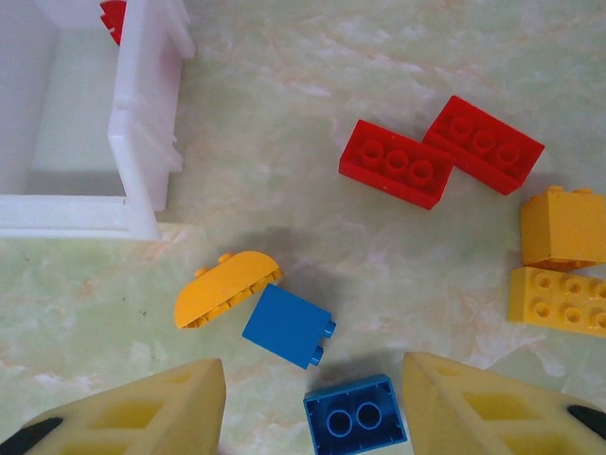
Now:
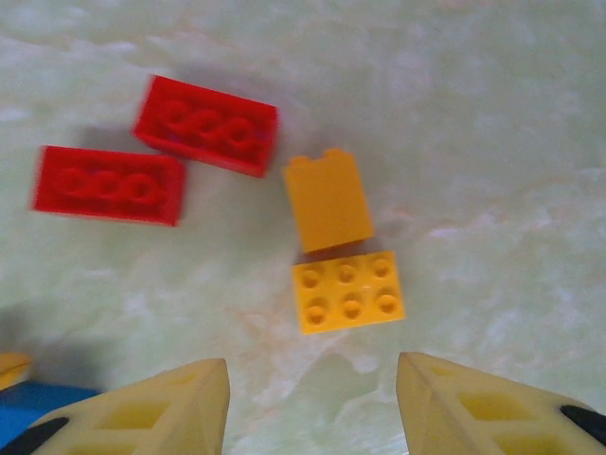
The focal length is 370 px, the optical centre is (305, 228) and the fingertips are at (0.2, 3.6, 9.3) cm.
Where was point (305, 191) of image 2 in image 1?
[562, 212]
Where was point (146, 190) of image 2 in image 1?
[425, 174]
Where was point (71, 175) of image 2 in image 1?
[375, 146]
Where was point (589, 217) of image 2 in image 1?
out of view
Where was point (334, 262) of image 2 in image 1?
[563, 274]
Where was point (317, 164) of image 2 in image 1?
[572, 196]
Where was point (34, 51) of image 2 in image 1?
[345, 52]
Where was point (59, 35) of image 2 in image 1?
[367, 47]
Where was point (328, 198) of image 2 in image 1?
[580, 222]
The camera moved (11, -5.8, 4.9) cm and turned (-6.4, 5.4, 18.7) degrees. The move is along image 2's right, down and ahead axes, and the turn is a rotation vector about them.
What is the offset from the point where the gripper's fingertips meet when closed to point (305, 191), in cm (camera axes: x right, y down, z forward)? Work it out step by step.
In image 1: (562, 212)
Lens distortion: small
Corrected for the turn = (562, 212) rotated by (6.4, -5.4, -18.7) degrees = (495, 99)
Shift in x = 495 - 305 = 190 px
Pixels from centre = 495 - 305 = 190 px
Depth = (focal length × move right - pixels from centre × move ahead) / shift = (370 × 11 - 190 × 4.9) / 190 = (4070 - 931) / 190 = 3139 / 190 = 16.5 cm
Right of the camera = (x - centre x) × depth / focal length = (305 - 305) × 16.5 / 370 = 0.0 cm
Down from the camera = (y - centre y) × depth / focal length = (191 - 228) × 16.5 / 370 = -1.6 cm
From the fingertips = (right, down, depth) - fingertips = (0.0, -1.6, 16.5) - (0.2, 3.6, 9.3) = (-0.2, -5.2, 7.2) cm
Between the fingers? no
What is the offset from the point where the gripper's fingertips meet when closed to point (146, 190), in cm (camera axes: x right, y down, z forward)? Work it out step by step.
In image 1: (425, 174)
Lens distortion: small
Corrected for the turn = (425, 174) rotated by (6.4, -5.4, -18.7) degrees = (361, 103)
Shift in x = 361 - 146 = 215 px
Pixels from centre = 361 - 305 = 56 px
Depth = (focal length × move right - pixels from centre × move ahead) / shift = (370 × 11 - 56 × 4.9) / 215 = (4070 - 274.4) / 215 = 3795.6 / 215 = 17.7 cm
Right of the camera = (x - centre x) × depth / focal length = (146 - 305) × 17.7 / 370 = -7.6 cm
Down from the camera = (y - centre y) × depth / focal length = (190 - 228) × 17.7 / 370 = -1.8 cm
From the fingertips = (right, down, depth) - fingertips = (-7.6, -1.8, 17.7) - (0.2, 3.6, 9.3) = (-7.8, -5.4, 8.4) cm
Between the fingers? no
